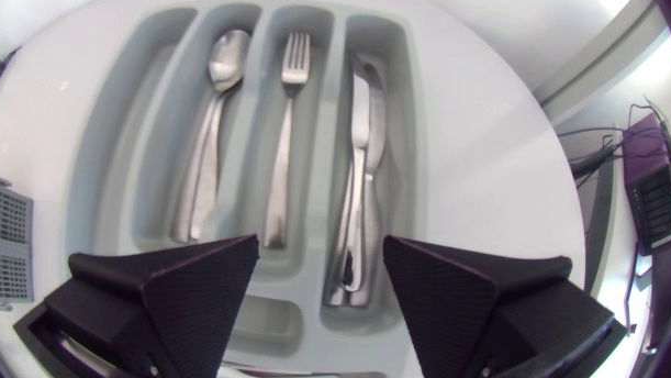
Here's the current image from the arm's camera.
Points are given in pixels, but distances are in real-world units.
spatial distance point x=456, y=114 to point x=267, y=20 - 8.3 inches
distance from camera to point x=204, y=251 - 2.7 inches
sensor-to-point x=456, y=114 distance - 9.5 inches
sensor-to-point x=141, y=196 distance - 5.3 inches
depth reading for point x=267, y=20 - 6.7 inches
